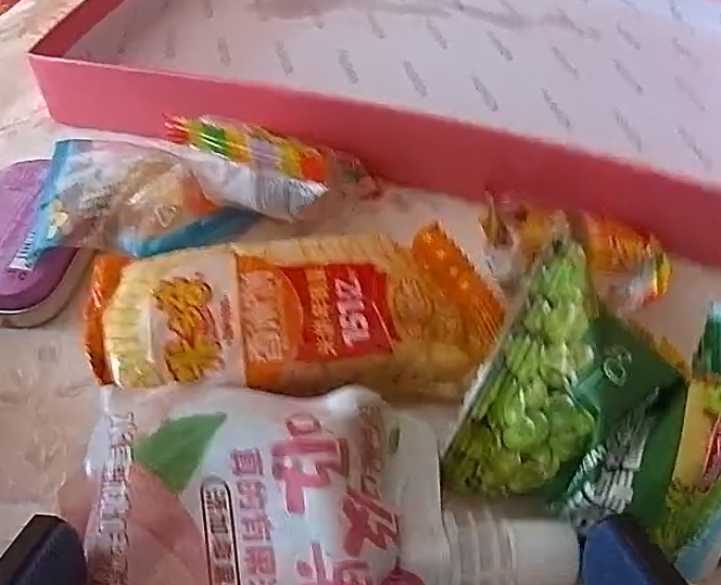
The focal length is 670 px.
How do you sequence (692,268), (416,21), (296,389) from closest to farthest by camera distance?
(296,389) < (692,268) < (416,21)

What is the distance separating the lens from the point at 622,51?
0.255 m

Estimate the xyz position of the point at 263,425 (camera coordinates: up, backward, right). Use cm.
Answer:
(-2.4, -12.0, -1.8)

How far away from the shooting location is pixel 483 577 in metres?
0.118

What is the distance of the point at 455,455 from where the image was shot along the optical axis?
0.432 feet

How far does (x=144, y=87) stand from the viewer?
204 millimetres

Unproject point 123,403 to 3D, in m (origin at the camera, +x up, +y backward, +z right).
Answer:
(-0.021, -0.123, -0.046)

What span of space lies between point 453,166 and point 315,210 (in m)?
0.046

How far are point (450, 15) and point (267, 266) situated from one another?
0.172 meters

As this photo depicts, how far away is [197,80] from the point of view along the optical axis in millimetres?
195

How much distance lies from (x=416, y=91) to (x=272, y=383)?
5.39 inches

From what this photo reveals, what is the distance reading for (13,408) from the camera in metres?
0.159

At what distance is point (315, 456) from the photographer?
0.115m

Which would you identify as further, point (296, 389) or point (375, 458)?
point (296, 389)

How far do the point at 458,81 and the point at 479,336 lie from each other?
124mm

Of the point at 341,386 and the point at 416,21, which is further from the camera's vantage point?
the point at 416,21

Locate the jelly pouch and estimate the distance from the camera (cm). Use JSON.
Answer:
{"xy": [273, 584], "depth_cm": 10.3}

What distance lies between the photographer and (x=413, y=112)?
0.179m
